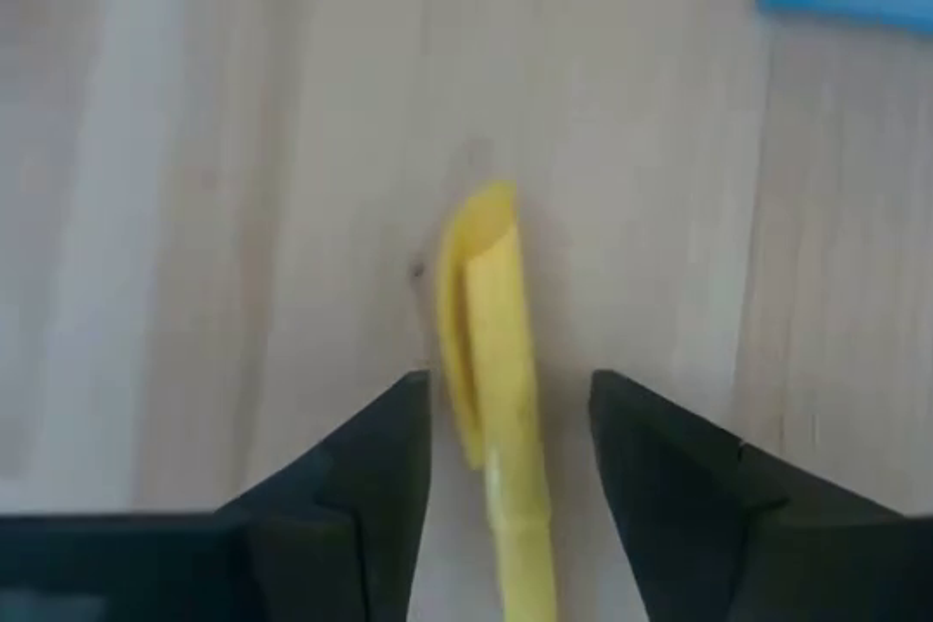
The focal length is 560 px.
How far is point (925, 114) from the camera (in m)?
0.110
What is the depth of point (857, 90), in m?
0.111
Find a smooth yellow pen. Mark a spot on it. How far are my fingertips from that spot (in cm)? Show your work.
Where the fingertips would meet: pixel (512, 405), depth ≈ 10.9 cm
Smooth yellow pen: pixel (496, 398), depth ≈ 10.3 cm
Ahead = object depth − fingertip depth = 10.3 − 10.9 = -0.6 cm
Right of the fingertips ≈ -0.4 cm
Down from the fingertips ≈ -0.2 cm
Distance = √(ahead² + right² + down²) = √((-0.6)² + (-0.4)² + (-0.2)²) = 0.7 cm
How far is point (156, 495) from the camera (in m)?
0.115
